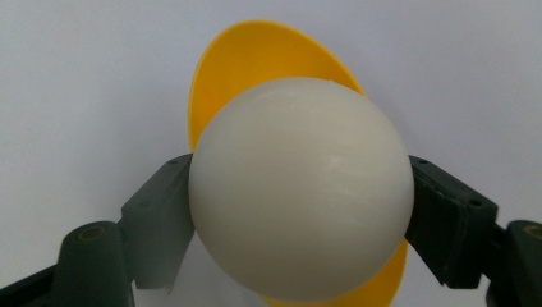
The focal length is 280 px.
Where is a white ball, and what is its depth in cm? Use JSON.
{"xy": [302, 189], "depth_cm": 6.8}
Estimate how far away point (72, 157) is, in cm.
16.9
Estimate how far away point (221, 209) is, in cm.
7.2
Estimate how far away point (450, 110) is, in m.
0.167
